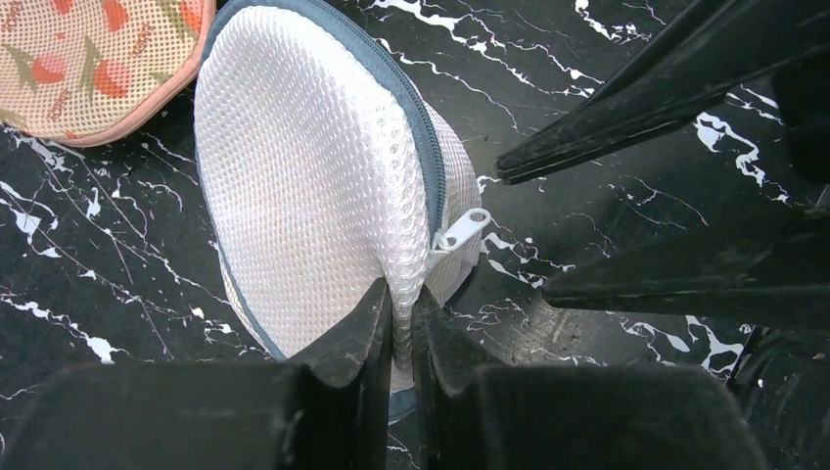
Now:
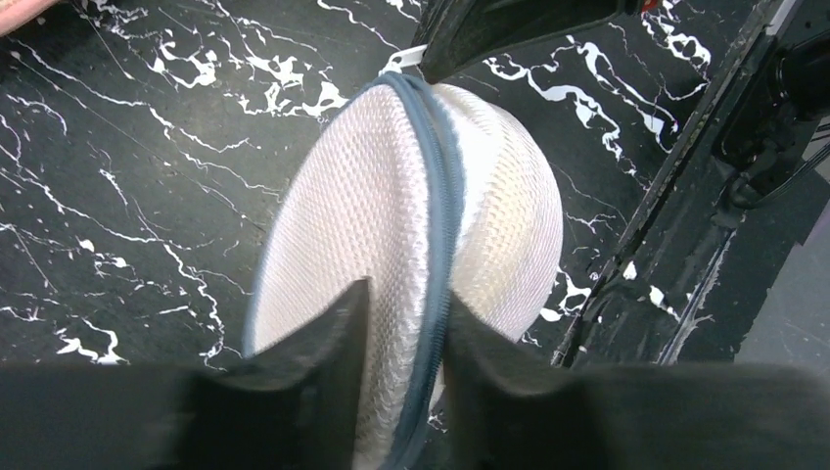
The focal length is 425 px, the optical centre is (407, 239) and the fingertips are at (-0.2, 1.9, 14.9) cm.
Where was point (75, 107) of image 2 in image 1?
[189, 185]
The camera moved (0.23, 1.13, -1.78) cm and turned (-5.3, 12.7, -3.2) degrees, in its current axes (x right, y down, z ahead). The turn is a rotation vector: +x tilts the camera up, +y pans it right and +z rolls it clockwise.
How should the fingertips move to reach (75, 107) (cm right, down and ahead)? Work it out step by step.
In image 1: (189, 185)
Lens distortion: small, but the shift is too small to rely on once the turn is undone
Estimated depth ≈ 26.6 cm
Right of the camera ≈ -21.1 cm
Down from the camera ≈ -8.4 cm
Offset = (right, down, depth) - fingertips = (-21.1, -8.4, 26.6) - (-0.2, 1.9, 14.9) = (-20.9, -10.3, 11.7) cm
Would closing now pinch that exact spot? no
